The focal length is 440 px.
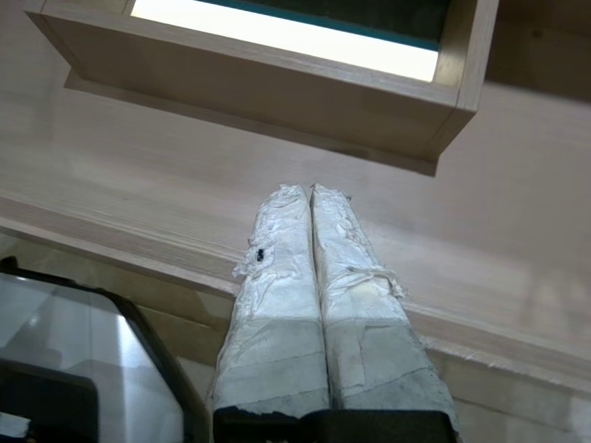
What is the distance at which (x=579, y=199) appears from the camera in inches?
19.16

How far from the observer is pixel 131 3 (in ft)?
1.818

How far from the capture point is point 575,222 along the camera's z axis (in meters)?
0.481

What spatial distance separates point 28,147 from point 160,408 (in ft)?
1.075

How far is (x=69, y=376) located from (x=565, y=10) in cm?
65.8

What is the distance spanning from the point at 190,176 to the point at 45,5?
0.211 m

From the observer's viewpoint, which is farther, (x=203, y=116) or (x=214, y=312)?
(x=214, y=312)

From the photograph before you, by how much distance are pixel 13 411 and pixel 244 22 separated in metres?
0.519

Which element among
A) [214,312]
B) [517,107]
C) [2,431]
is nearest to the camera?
[2,431]

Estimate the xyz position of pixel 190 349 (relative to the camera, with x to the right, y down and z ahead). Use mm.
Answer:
(-164, 200, 686)

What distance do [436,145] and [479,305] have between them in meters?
0.166

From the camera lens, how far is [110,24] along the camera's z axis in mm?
399

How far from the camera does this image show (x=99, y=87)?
0.514m

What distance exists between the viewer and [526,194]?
488mm

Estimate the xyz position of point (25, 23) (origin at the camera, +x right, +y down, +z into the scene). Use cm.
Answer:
(-33.3, -24.5, 53.4)

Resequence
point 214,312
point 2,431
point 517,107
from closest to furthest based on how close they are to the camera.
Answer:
point 2,431 < point 517,107 < point 214,312

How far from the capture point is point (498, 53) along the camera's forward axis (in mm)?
530

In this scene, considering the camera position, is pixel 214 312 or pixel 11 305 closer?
pixel 11 305

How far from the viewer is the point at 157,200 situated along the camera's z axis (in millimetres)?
484

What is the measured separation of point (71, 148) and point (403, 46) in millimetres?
416

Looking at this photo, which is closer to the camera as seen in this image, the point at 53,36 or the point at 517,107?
the point at 53,36

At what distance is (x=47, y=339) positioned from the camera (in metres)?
0.453

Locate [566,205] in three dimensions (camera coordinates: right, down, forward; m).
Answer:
(0.284, -0.017, 0.485)
